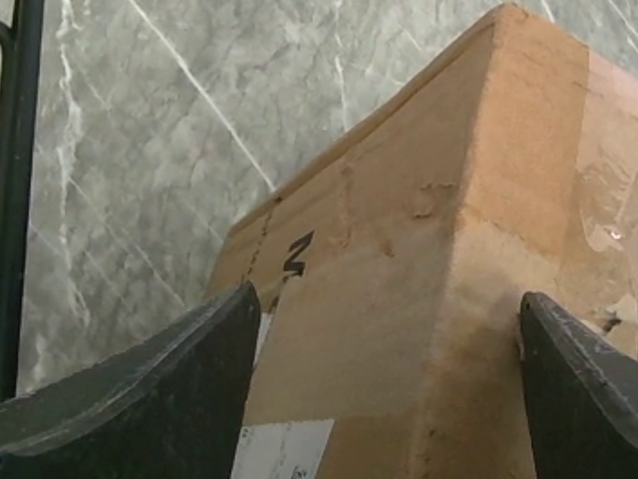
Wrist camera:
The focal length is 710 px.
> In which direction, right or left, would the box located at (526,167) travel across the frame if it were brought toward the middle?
Left
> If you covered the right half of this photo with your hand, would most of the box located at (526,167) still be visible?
No
